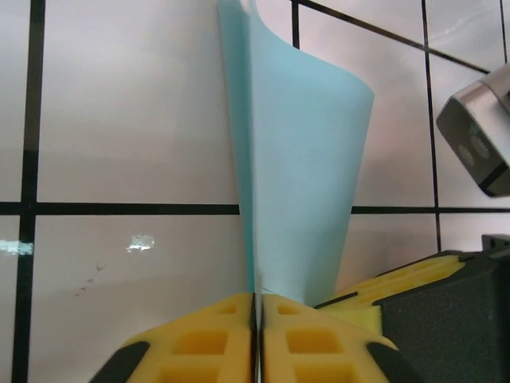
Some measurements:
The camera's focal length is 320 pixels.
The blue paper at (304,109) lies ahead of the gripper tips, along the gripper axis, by 78mm.
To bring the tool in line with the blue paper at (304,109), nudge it right.
